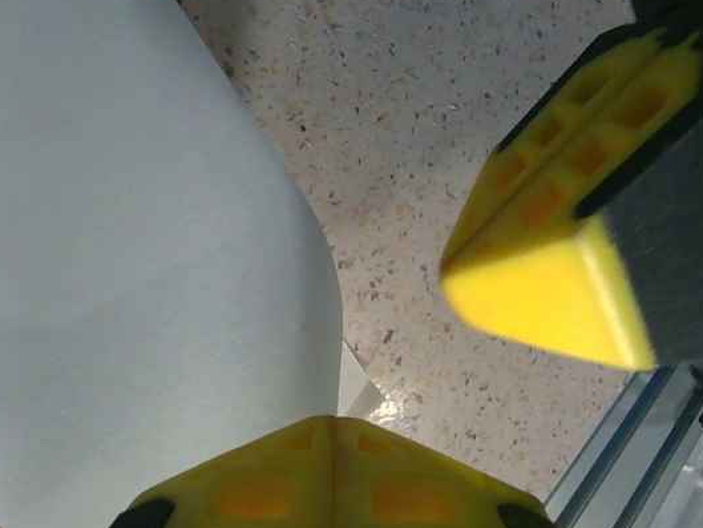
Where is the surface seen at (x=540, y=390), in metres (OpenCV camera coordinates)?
(0.075, 0.050, 0.209)

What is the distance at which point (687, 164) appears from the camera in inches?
3.20

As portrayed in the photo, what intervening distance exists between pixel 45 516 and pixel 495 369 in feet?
0.491

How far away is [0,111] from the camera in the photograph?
0.117 m

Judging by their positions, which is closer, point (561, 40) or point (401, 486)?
point (401, 486)

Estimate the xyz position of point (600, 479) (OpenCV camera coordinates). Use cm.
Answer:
(10.6, 9.2, 22.5)

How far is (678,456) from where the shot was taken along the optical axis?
0.842 ft

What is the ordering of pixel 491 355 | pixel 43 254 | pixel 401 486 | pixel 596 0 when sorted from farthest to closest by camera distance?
pixel 596 0 → pixel 491 355 → pixel 43 254 → pixel 401 486

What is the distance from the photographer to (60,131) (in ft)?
0.406

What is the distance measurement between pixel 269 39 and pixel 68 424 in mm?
121

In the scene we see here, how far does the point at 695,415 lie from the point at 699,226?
0.231m

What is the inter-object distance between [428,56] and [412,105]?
0.022 m

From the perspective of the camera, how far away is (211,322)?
0.141 m

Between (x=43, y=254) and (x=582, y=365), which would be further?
(x=582, y=365)

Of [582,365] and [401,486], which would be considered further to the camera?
[582,365]

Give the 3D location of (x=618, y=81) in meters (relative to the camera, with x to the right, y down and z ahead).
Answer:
(0.052, -0.036, 0.103)

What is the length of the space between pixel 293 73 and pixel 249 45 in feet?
0.051

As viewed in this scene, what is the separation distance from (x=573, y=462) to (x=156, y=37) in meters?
0.219

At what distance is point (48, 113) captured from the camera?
0.402 ft

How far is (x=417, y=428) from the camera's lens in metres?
0.176

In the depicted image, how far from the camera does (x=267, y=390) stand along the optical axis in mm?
148

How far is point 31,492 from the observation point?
11.6cm

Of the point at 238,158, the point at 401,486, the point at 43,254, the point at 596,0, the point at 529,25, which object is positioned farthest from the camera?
the point at 596,0
